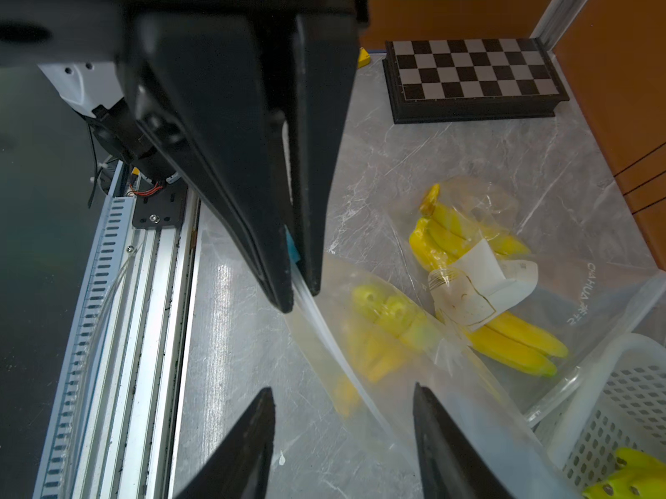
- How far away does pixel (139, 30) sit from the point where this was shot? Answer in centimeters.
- Roughly 5 cm from the viewpoint.
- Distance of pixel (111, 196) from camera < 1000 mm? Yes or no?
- yes
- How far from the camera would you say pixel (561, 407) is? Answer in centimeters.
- I'd estimate 30 cm.
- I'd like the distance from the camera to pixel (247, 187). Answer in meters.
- It's 0.07 m away.
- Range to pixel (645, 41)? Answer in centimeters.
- It's 43 cm away.
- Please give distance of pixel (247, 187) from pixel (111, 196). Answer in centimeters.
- About 50 cm.
